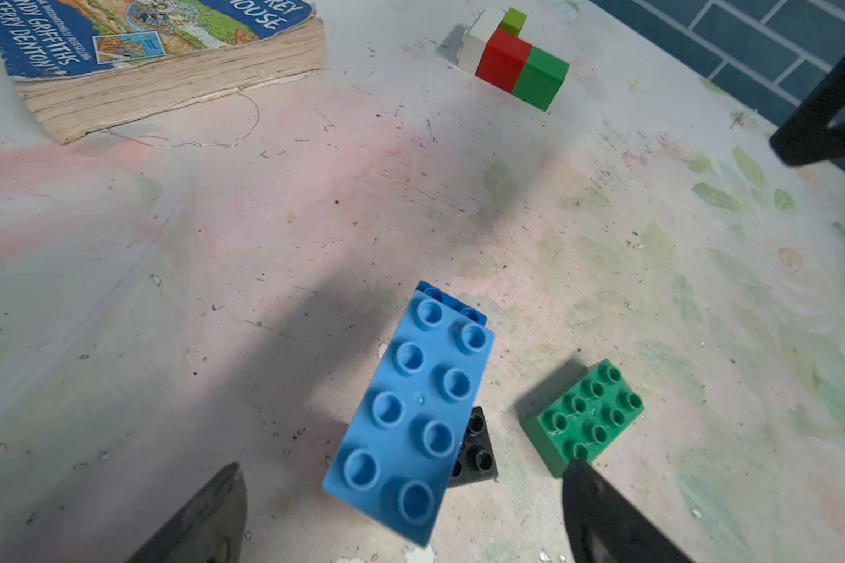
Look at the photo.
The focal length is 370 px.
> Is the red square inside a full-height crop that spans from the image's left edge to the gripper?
No
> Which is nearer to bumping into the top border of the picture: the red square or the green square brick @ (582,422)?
The red square
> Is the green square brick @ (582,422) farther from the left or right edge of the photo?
Left
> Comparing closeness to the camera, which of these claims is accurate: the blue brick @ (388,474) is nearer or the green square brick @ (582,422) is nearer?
The blue brick is nearer
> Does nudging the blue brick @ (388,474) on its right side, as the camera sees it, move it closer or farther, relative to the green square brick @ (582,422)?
Farther
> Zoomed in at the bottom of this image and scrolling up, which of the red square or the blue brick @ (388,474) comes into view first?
The blue brick
